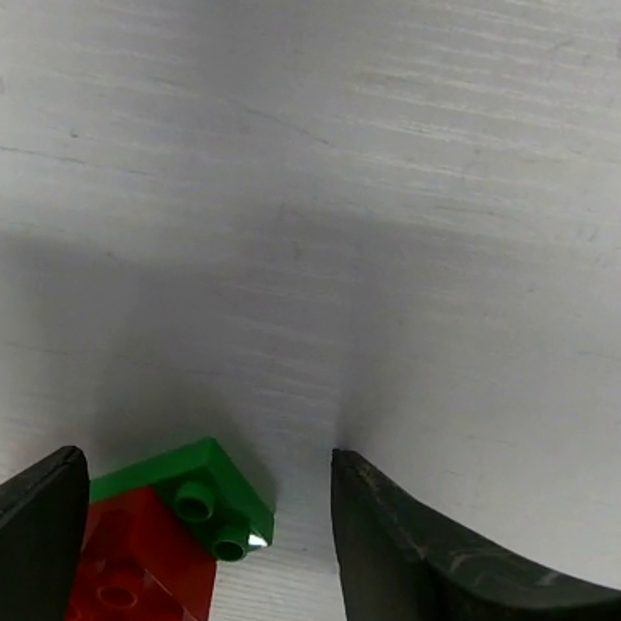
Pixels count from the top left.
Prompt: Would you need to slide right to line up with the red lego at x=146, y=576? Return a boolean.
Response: false

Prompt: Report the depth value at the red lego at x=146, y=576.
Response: 14.0 cm

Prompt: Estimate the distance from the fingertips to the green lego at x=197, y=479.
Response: 0.5 cm

